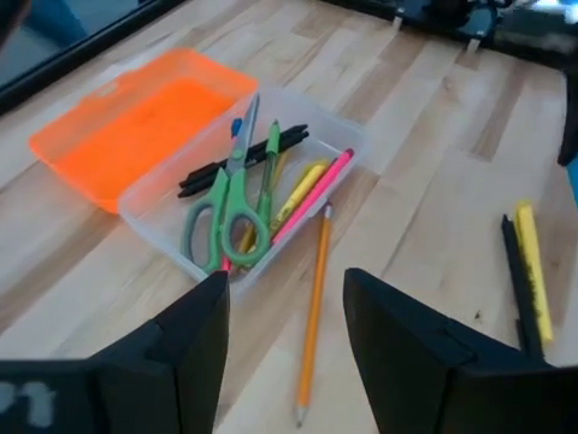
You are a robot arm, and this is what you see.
[INFO] shift to point the fingers at the orange pencil: 2.9 centimeters to the right, 12.7 centimeters down
[INFO] end effector advance needed to reach the pink pen at (x=331, y=174): 26.0 centimeters
[INFO] end effector to the green scissors axial: 22.6 centimeters
[INFO] the pink pen at (x=331, y=174) side-to-side offset relative to the gripper: 5.9 centimeters to the right
[INFO] the orange pencil approach-axis distance ahead of gripper: 14.3 centimeters
[INFO] end effector lateral offset to the green scissors: 3.8 centimeters to the left
